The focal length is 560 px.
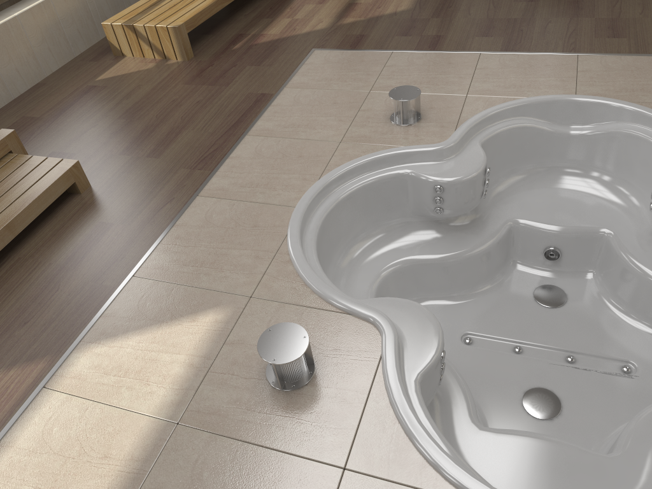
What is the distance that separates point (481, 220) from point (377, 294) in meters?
0.63

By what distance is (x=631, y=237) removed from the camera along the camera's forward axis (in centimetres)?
247

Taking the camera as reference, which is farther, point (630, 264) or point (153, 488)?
point (630, 264)

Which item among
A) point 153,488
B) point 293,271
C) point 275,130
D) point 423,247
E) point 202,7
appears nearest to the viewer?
point 153,488

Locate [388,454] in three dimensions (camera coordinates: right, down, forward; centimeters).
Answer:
(16, 54, 145)

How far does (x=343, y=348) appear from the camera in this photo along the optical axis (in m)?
1.73

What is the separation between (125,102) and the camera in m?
3.25

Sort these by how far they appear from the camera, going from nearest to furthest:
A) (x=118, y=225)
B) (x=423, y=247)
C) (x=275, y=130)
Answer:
(x=118, y=225), (x=423, y=247), (x=275, y=130)

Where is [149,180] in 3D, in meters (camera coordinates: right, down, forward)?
(-0.81, -0.29, 2.58)

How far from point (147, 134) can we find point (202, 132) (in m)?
0.30

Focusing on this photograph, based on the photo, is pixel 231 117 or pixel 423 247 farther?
pixel 231 117

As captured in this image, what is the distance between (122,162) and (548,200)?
207 centimetres

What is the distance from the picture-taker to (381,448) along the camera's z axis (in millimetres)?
1468

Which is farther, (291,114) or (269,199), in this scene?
(291,114)

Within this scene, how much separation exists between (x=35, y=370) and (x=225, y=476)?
0.79 m

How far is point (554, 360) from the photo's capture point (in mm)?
2359

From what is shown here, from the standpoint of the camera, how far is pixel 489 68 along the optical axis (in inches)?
118

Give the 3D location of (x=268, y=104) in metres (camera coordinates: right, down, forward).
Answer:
(-0.31, -0.74, 3.00)

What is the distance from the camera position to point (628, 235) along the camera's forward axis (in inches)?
97.8

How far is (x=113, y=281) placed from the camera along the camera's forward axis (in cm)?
209

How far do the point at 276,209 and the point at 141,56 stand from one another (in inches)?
81.3

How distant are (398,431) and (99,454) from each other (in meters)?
0.83

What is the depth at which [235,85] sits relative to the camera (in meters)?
3.23
